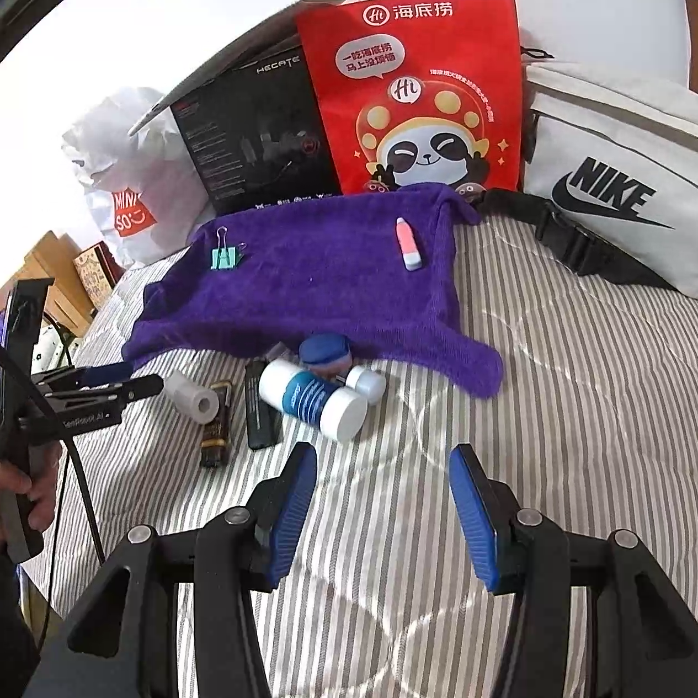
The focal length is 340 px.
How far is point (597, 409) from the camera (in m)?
0.212
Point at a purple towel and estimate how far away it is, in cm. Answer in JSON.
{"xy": [322, 265], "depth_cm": 34.8}
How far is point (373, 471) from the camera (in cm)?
21.8
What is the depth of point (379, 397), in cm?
24.5
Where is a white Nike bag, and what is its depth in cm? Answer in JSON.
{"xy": [641, 160], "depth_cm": 20.8}
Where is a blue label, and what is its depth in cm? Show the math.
Pixel: (307, 392)
Opposite edges: (298, 417), (317, 376)
Span in pixels = sqrt((317 - 298)^2 + (417 - 376)^2) = 45 px
Real span ≈ 3.1 cm
Depth = focal length * real span / span in pixels = 340 * 3.1 / 45 = 23.4 cm
